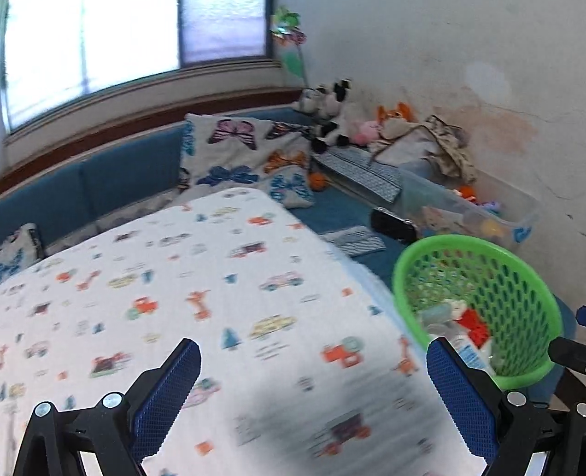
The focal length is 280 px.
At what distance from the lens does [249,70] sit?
1.768 meters

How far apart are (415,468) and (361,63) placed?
1.481 metres

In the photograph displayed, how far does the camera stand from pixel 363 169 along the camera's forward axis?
3.695 feet

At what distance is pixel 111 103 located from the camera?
1399mm

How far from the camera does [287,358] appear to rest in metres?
0.260

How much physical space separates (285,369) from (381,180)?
3.046 ft

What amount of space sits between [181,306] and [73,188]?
109.3 cm

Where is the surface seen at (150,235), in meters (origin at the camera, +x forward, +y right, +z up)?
(0.466, -0.256, 0.009)

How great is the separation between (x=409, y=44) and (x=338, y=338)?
3.935ft

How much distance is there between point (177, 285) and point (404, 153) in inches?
36.88

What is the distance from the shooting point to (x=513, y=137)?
69.0cm

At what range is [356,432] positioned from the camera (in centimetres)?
19.1

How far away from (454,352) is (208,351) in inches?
9.72

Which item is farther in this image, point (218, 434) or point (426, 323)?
point (426, 323)

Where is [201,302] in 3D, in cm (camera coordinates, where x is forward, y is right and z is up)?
(32.7, -11.2, -7.7)

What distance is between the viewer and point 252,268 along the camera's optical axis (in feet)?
1.247

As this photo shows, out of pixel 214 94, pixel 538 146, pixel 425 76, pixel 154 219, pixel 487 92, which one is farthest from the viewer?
pixel 214 94

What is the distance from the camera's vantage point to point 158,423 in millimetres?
66

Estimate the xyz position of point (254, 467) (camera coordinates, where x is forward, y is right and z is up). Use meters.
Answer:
(0.169, -0.034, -0.179)

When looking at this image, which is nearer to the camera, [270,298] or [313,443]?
[313,443]

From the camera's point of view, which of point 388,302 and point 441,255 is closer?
point 388,302

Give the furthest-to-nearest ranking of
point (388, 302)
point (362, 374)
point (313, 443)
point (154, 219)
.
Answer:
point (154, 219) → point (388, 302) → point (362, 374) → point (313, 443)

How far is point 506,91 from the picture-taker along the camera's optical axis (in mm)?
647
